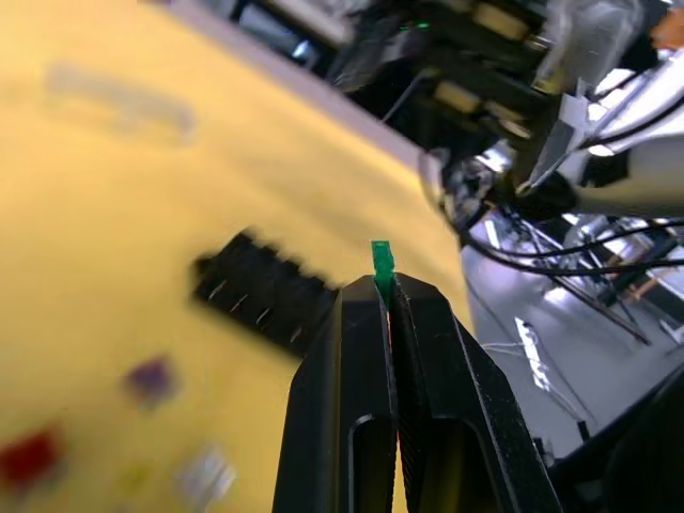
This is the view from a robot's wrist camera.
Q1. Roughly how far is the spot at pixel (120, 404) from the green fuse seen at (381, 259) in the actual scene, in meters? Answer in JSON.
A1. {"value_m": 0.126}

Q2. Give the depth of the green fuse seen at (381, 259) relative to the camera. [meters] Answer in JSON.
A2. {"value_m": 0.099}

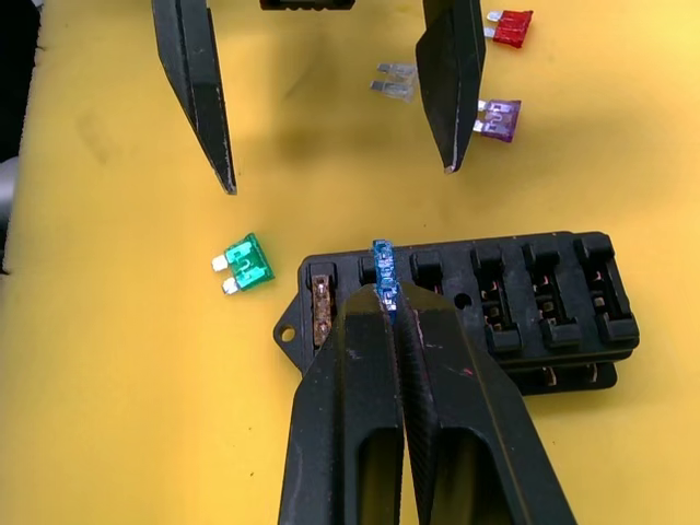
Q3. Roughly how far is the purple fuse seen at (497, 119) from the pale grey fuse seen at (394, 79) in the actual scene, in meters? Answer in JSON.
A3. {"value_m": 0.045}

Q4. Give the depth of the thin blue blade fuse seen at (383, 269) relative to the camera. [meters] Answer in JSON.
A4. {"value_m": 0.110}

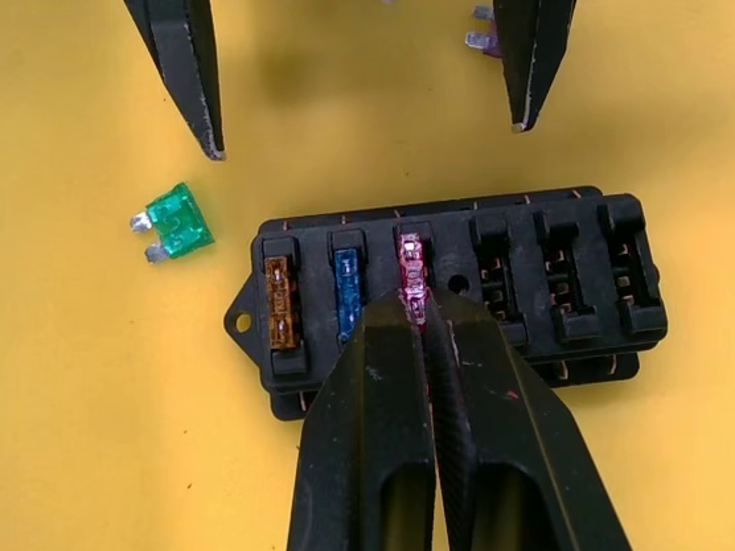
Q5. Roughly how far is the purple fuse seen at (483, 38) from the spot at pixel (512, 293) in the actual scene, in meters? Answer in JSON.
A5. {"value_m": 0.082}

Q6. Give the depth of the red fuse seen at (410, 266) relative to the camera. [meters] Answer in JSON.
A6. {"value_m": 0.110}

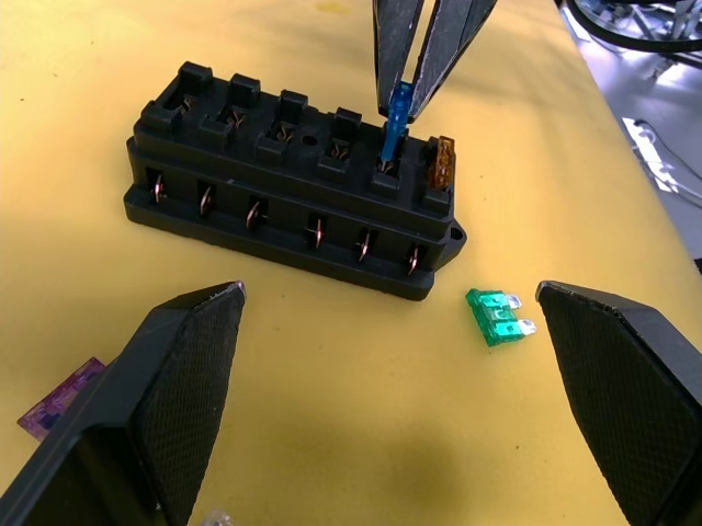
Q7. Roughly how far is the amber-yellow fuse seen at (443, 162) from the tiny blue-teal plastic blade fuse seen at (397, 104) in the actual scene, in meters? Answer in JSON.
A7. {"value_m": 0.024}

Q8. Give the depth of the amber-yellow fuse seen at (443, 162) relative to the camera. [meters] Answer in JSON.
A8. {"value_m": 0.123}

